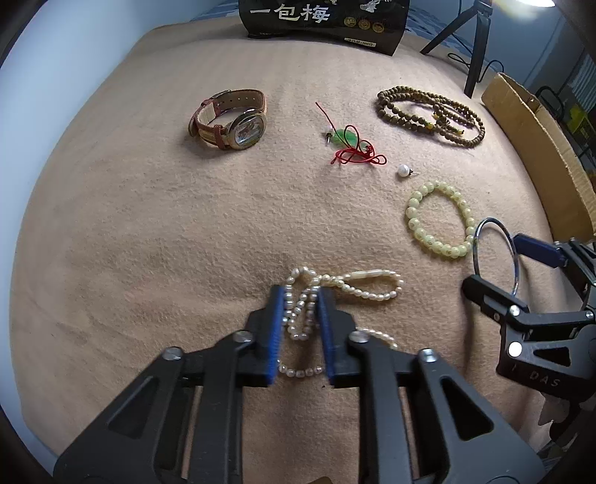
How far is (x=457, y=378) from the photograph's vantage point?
0.05m

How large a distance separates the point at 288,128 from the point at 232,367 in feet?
0.53

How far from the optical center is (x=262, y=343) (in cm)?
7.6

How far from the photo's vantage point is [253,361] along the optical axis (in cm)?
6.9

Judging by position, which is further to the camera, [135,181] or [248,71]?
[248,71]

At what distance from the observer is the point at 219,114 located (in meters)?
0.17

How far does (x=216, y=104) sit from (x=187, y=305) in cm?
15.6

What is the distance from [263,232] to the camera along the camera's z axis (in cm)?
13.3

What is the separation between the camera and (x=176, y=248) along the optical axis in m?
0.13

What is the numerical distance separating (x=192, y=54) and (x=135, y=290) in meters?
0.32

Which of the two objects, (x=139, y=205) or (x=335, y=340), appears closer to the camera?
(x=335, y=340)

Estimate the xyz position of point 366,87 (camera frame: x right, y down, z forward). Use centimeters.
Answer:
(7.0, -15.3, 19.5)

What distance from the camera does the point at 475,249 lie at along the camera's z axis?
0.415ft

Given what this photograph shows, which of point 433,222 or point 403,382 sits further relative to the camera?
point 433,222

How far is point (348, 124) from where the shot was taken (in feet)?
0.56

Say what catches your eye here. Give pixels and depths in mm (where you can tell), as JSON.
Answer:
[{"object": "bunched pearl strand", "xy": [298, 313]}, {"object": "tan cloth", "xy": [149, 231], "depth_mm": 130}]

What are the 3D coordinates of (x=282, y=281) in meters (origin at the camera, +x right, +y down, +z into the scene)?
(-0.009, 0.025, 0.124)

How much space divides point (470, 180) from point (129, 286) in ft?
0.91
